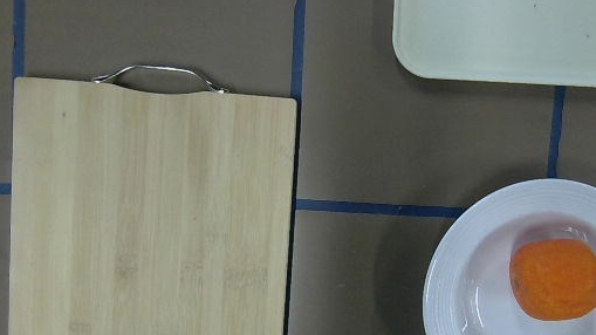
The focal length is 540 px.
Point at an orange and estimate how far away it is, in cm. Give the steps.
Location: (554, 273)
Edges: (551, 240), (561, 318)
Size in the image = √((561 − 551)² + (318 − 240)²) = 79 px
True size ≈ 6.6 cm
Depth = focal length × true size ÷ size in the image = 540 × 6.6 ÷ 79 = 45.1 cm
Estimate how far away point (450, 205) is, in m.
0.510
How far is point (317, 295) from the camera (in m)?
0.512
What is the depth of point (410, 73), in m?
0.497
